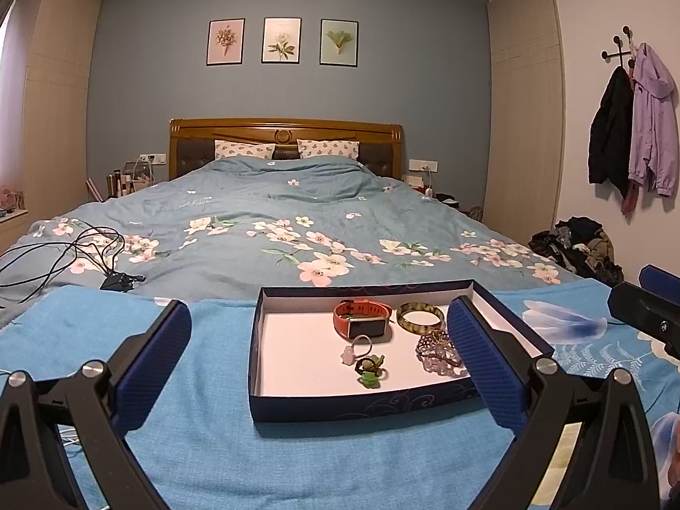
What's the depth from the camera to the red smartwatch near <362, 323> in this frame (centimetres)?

32.5 cm

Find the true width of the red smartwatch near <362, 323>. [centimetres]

6.2 cm

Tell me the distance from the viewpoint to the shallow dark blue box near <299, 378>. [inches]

10.4 in

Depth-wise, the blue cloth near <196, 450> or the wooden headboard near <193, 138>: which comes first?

the blue cloth

